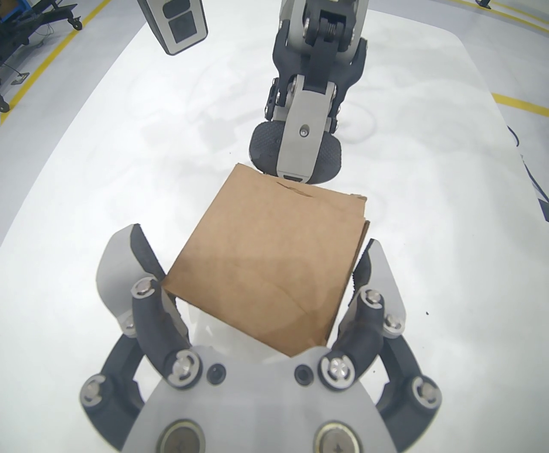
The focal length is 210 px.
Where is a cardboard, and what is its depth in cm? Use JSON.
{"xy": [267, 261], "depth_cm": 9.6}
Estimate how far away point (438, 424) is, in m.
0.138
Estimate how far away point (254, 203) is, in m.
0.108
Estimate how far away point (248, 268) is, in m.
0.094
